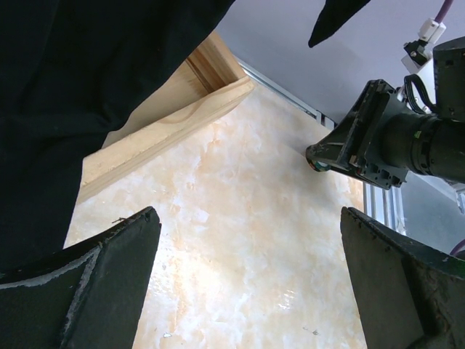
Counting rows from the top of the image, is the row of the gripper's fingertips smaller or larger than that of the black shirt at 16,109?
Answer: larger
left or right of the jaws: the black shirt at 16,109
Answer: left
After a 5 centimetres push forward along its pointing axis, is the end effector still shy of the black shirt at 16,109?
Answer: yes
